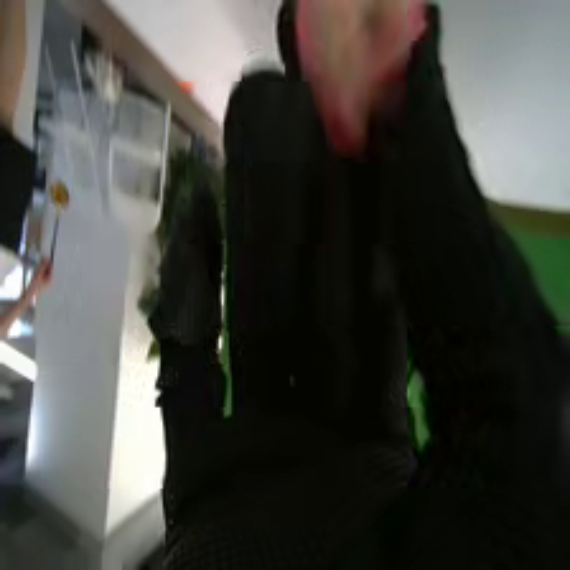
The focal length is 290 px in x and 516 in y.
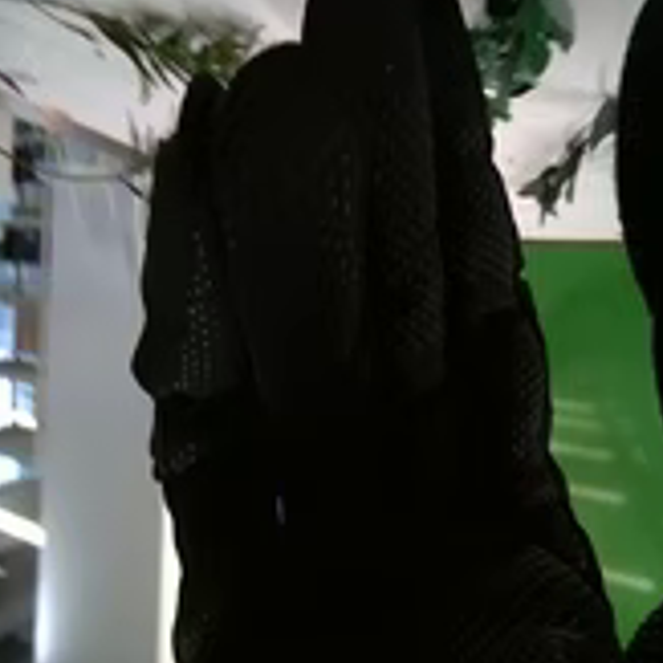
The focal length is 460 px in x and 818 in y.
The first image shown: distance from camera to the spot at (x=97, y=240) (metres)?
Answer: 2.57 m
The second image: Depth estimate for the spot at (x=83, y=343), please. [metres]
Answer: 3.20 m
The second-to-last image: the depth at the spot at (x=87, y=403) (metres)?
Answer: 2.59 m
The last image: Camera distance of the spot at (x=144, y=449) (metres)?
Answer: 3.02 m
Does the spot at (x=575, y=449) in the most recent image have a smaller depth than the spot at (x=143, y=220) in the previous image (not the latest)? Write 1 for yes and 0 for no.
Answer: 1
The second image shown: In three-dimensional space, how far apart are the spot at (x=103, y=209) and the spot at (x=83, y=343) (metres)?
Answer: 0.51 m
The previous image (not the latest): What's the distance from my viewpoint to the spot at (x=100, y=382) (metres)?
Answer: 2.56 m
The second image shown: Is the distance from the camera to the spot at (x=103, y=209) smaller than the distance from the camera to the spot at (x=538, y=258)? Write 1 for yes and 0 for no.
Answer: 0
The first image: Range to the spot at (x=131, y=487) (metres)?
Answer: 2.78 m
